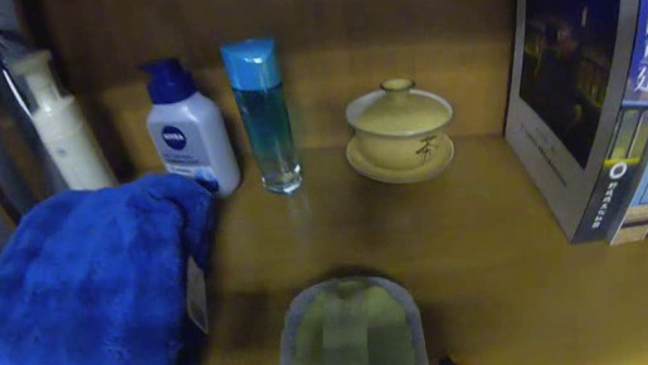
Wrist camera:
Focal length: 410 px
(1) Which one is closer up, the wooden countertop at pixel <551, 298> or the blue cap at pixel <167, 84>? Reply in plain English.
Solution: Going with the wooden countertop.
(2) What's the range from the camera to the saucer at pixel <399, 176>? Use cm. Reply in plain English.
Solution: Somewhere near 32.2 centimetres.
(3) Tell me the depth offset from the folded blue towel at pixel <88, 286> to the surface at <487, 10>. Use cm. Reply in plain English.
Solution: Around 10.5 centimetres, I think.
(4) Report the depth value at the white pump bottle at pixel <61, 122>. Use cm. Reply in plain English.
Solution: Somewhere near 28.9 centimetres.
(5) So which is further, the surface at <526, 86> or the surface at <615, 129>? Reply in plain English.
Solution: Probably the surface at <526, 86>.
